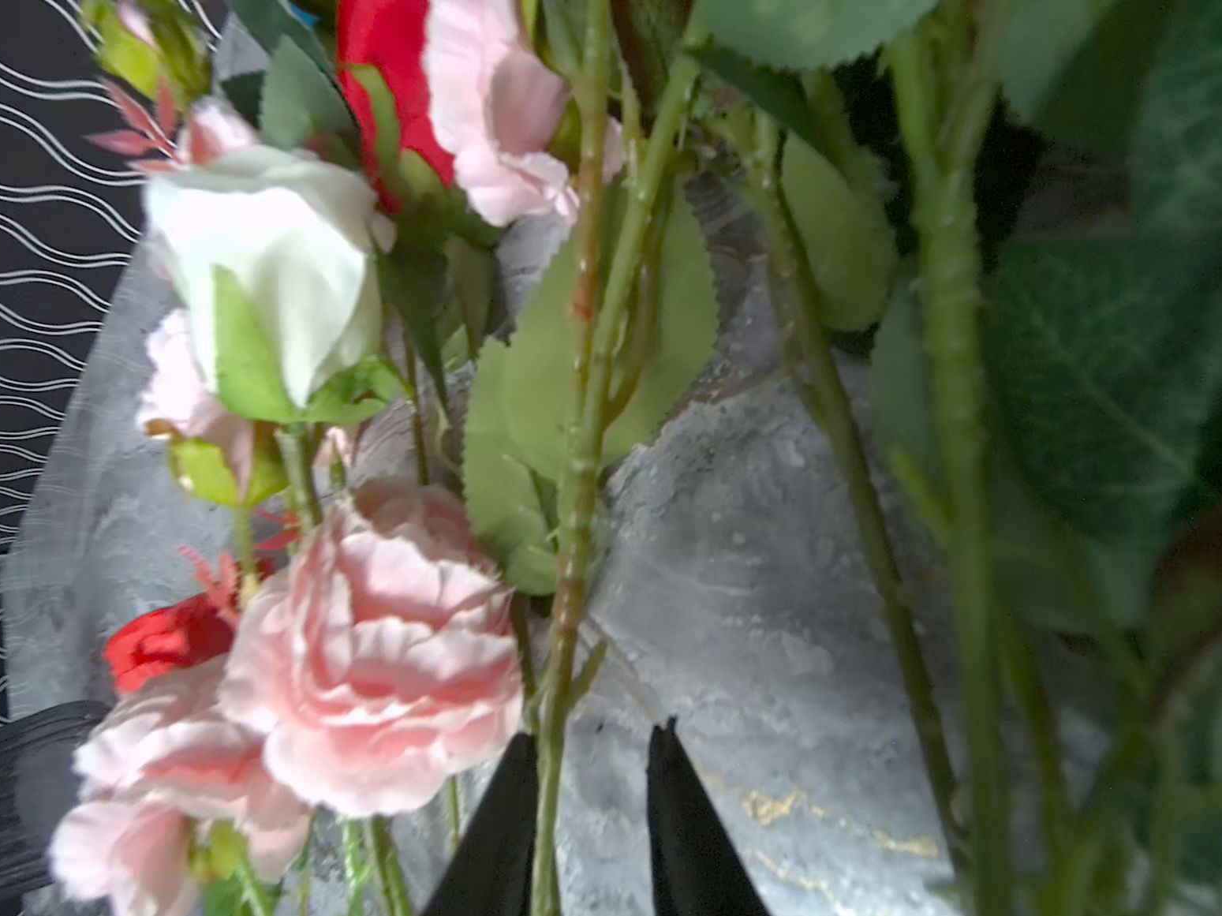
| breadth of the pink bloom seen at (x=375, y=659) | 6 centimetres |
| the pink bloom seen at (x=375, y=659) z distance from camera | 11 centimetres |
